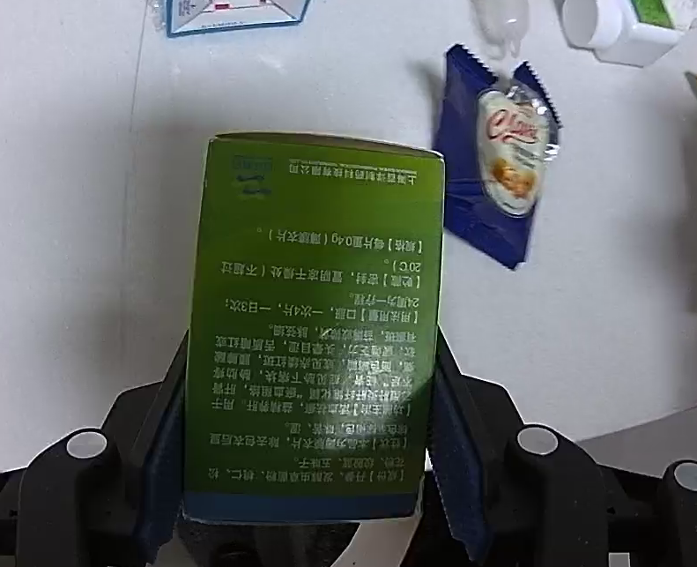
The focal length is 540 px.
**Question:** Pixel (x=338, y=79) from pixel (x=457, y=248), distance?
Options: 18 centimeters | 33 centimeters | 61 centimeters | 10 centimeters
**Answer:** 10 centimeters

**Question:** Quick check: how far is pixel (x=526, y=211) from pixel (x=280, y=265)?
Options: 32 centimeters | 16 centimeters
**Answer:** 16 centimeters

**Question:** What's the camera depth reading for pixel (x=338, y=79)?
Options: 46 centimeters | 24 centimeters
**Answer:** 24 centimeters

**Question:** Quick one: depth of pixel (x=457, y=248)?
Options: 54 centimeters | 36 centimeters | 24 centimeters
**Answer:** 24 centimeters

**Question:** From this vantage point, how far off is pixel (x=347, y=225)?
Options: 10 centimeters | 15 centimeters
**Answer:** 10 centimeters

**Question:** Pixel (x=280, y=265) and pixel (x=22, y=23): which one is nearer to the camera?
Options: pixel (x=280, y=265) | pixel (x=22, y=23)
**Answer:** pixel (x=280, y=265)

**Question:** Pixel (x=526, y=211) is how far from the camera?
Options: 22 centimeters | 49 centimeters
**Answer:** 22 centimeters

